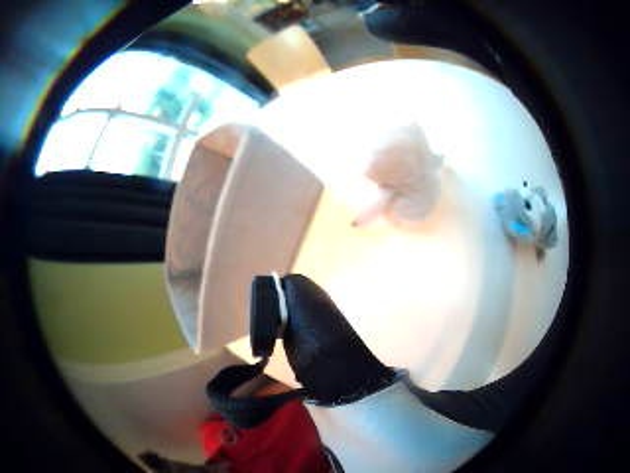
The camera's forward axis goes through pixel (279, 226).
Seen from the camera, the spot at pixel (243, 308) lies at a depth of 7.8 in.
